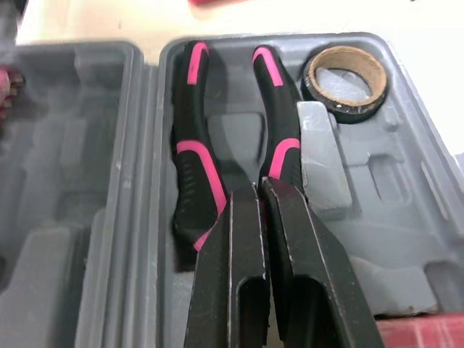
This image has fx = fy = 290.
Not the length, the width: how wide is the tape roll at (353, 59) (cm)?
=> About 3.9 cm across.
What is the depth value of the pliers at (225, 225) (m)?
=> Its depth is about 0.071 m.
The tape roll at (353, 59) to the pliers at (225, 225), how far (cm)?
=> roughly 11.7 cm
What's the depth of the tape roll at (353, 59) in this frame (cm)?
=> Roughly 14.1 cm.
